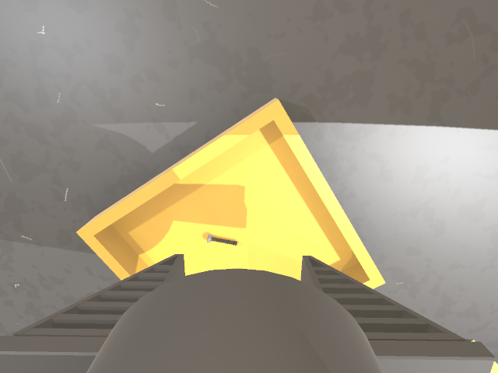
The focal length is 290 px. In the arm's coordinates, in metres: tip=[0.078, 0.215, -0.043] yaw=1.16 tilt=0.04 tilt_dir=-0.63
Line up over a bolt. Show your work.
Bolt: at (220, 240)
Going straight down, the gripper lands at: (245, 226)
Error right in the image: about -0.015 m
Error up in the image: about -0.009 m
Image right, in the arm's axes = (cos(yaw), sin(yaw)) = (cos(1.16), sin(1.16)) = (0.399, 0.917)
Image up, in the arm's axes = (-sin(yaw), cos(yaw)) = (-0.917, 0.399)
Move = error right * image right + error up * image up = -0.015 * (0.399, 0.917) + (-0.009) * (-0.917, 0.399) = (0.002, -0.017) m
Goal = tip + move = (0.078, 0.215) + (0.002, -0.017) = (0.080, 0.198) m
Length of the move = sqrt(0.002^2 + (-0.017)^2) = 0.017 m
Lined up before the move (within 0.02 m)? 0.017 < 0.02, so yes
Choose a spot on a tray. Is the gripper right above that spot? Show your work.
Tray: at (236, 208)
Going straight down, the gripper lands at: (245, 226)
Error right in the image: about -0.006 m
Error up in the image: about 0.011 m
Image right, in the arm's axes = (cos(yaw), sin(yaw)) = (cos(1.16), sin(1.16)) = (0.399, 0.917)
Image up, in the arm's axes = (-sin(yaw), cos(yaw)) = (-0.917, 0.399)
Move = error right * image right + error up * image up = -0.006 * (0.399, 0.917) + 0.011 * (-0.917, 0.399) = (-0.012, -0.001) m
Goal = tip + move = (0.078, 0.215) + (-0.012, -0.001) = (0.066, 0.214) m
Length of the move = sqrt((-0.012)^2 + (-0.001)^2) = 0.012 m
Lined up (within 0.02 m)? 0.012 < 0.02, so yes
